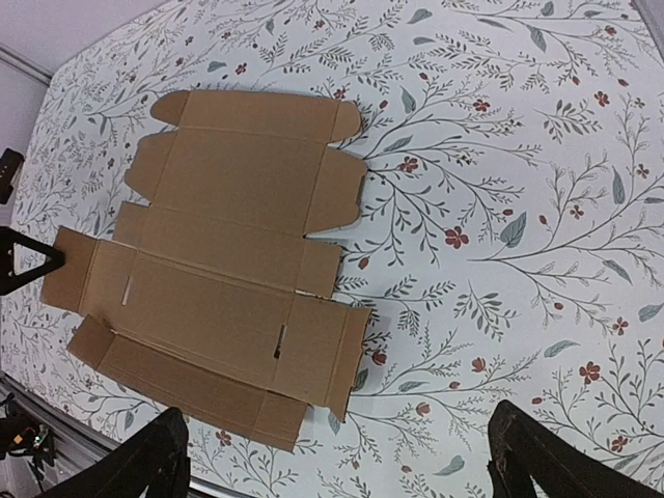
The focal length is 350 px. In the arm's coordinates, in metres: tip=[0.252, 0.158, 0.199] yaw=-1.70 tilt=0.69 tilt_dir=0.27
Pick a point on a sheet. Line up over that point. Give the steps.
Sheet: at (503, 254)
Spot straight below the gripper: (409, 355)
Offset right in the picture ~ 0.082 m
Offset up in the picture ~ 0.076 m
Picture right, in the arm's axes = (cos(yaw), sin(yaw)) = (cos(-1.70), sin(-1.70)) = (-0.129, -0.992)
Picture up, in the arm's axes = (-sin(yaw), cos(yaw)) = (0.992, -0.129)
Move = offset right * picture right + offset up * picture up = 0.082 * (-0.129, -0.992) + 0.076 * (0.992, -0.129) = (0.065, -0.091) m
Target = tip + move = (0.252, 0.158) + (0.065, -0.091) = (0.317, 0.067) m
Distance to move = sqrt(0.065**2 + (-0.091)**2) = 0.112 m
Lined up to begin with (within 0.02 m)? 0.112 >= 0.02, so no
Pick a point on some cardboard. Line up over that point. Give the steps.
Cardboard: at (211, 315)
Spot straight below the gripper: (409, 355)
Offset right in the picture ~ -0.175 m
Offset up in the picture ~ 0.035 m
Picture right, in the arm's axes = (cos(yaw), sin(yaw)) = (cos(-1.70), sin(-1.70)) = (-0.129, -0.992)
Picture up, in the arm's axes = (-sin(yaw), cos(yaw)) = (0.992, -0.129)
Move = offset right * picture right + offset up * picture up = -0.175 * (-0.129, -0.992) + 0.035 * (0.992, -0.129) = (0.057, 0.169) m
Target = tip + move = (0.252, 0.158) + (0.057, 0.169) = (0.309, 0.327) m
Distance to move = sqrt(0.057**2 + 0.169**2) = 0.178 m
Lined up to begin with (within 0.02 m)? 0.178 >= 0.02, so no
